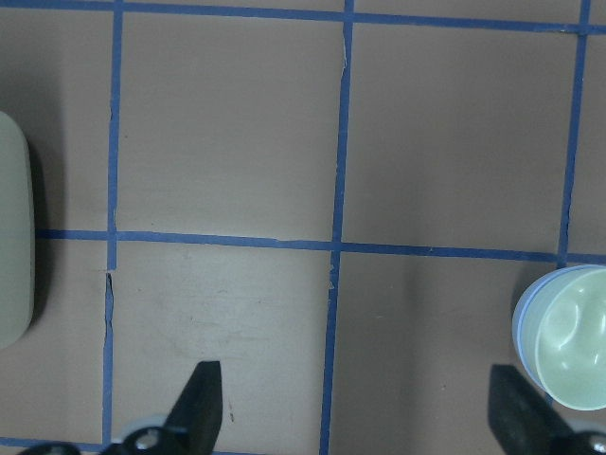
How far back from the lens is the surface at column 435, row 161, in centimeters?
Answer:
46.1 cm.
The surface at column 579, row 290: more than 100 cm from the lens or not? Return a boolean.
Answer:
False
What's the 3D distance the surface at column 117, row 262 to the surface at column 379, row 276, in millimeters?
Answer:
Somewhere around 282 mm.
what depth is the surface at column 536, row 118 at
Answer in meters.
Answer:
It's roughly 0.456 m from the lens.
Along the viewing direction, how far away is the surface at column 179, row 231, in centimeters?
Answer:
That's 47.0 cm.
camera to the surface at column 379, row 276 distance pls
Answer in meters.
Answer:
That's 0.470 m.
